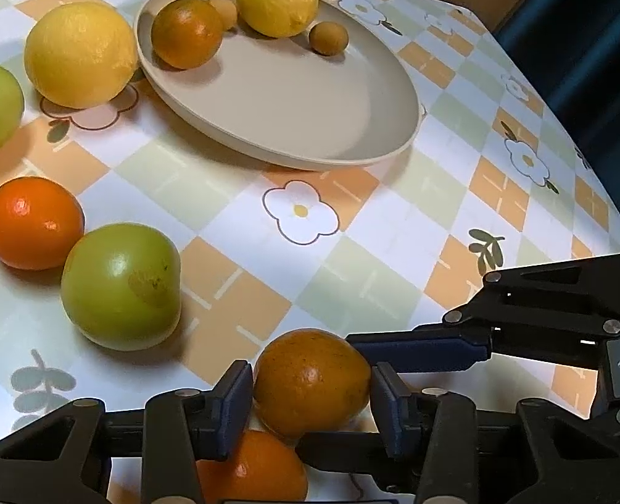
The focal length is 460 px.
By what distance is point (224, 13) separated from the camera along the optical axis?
0.275 metres

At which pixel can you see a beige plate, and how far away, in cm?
[295, 105], 28.4 cm

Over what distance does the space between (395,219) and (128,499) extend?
20.6 cm

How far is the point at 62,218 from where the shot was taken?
155mm

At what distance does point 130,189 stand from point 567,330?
0.196 m

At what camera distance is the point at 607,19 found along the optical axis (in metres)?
0.489

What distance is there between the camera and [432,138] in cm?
33.7

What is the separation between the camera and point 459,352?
165 mm

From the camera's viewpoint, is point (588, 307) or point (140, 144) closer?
point (588, 307)

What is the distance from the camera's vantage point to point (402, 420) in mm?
107

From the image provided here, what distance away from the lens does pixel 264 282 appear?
0.213 m

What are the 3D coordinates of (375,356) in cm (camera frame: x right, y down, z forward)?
(2.6, 4.1, 18.0)

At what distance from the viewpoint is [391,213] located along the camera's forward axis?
0.272 m

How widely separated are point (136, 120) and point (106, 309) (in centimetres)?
13.2

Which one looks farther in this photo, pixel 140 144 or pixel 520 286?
pixel 140 144

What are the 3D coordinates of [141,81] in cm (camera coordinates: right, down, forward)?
(-9.9, -10.0, 24.6)

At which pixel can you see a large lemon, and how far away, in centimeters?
[81, 53], 18.1 centimeters

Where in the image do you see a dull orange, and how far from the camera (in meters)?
(311, 382), 0.151 meters

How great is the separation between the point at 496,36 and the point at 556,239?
0.459m

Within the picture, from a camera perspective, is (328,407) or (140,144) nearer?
(328,407)
